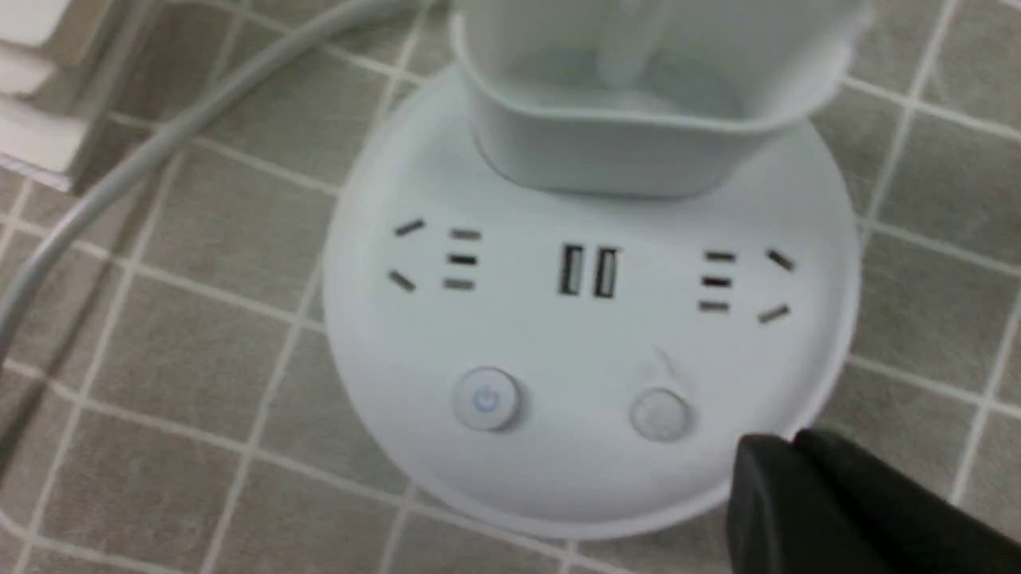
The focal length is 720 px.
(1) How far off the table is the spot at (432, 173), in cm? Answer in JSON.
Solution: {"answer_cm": 2.8}
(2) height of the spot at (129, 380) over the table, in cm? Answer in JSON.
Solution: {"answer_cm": 0.0}
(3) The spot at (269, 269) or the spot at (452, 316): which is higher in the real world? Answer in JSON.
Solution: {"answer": "spot at (452, 316)"}
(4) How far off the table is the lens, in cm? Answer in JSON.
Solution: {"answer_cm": 20.2}
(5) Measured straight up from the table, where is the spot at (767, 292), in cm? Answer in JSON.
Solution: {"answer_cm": 2.8}
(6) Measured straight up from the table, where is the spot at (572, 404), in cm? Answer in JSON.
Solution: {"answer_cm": 2.9}
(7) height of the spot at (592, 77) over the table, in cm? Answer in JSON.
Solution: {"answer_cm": 2.7}
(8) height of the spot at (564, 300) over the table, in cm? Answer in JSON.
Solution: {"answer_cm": 2.9}
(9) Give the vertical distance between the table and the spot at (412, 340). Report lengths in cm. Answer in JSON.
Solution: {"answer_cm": 2.8}
